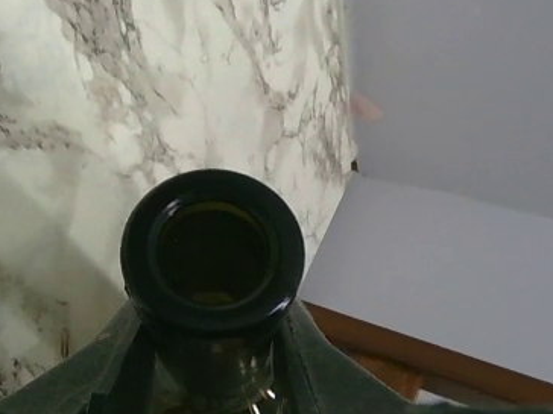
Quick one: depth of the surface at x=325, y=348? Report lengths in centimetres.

Approximately 10.3 cm.

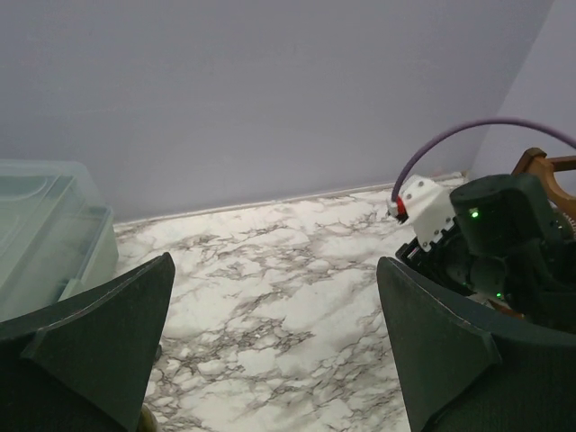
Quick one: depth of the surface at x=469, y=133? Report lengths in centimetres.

Approximately 87.7 cm.

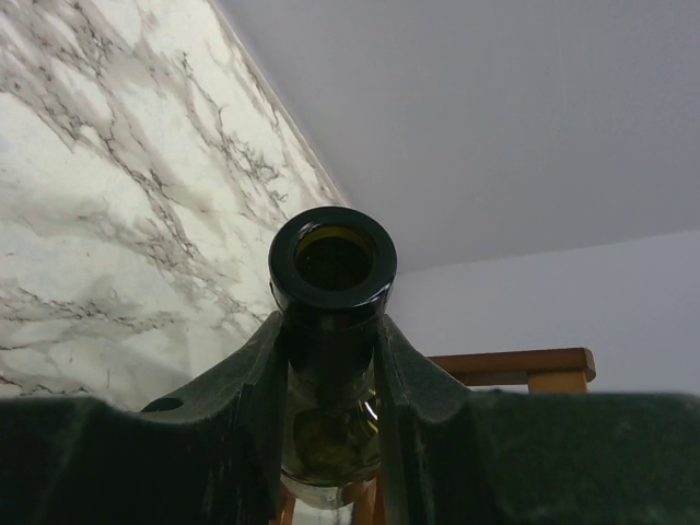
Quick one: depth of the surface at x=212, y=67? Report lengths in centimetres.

Approximately 39.3 cm.

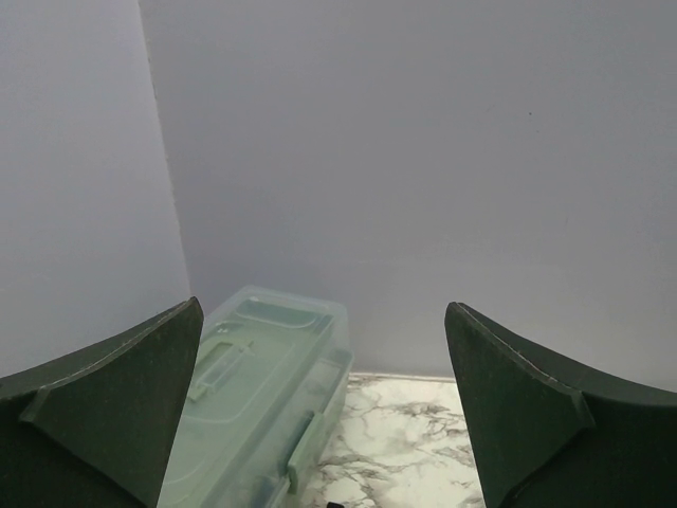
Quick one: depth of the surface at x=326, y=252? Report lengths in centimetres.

Approximately 73.5 cm.

